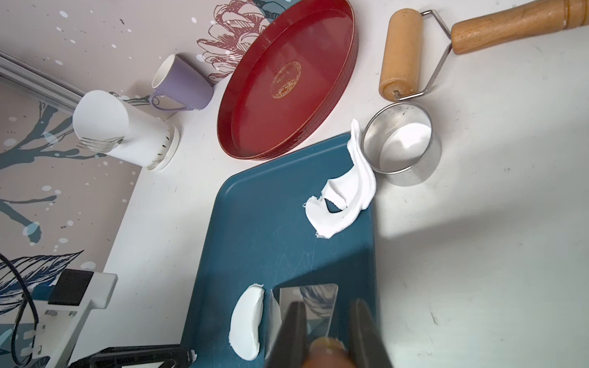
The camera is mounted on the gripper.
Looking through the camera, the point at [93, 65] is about 68 cm away.
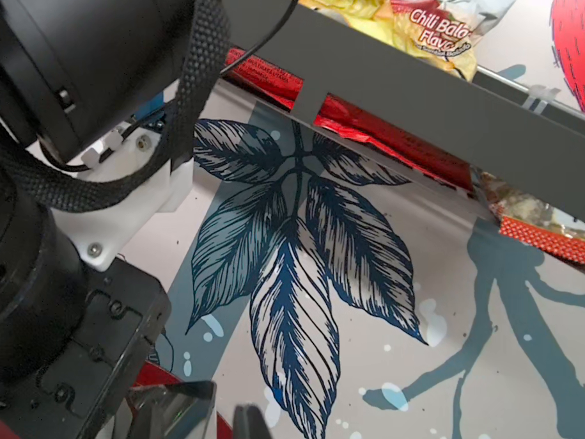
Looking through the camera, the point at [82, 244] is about 16 cm away.
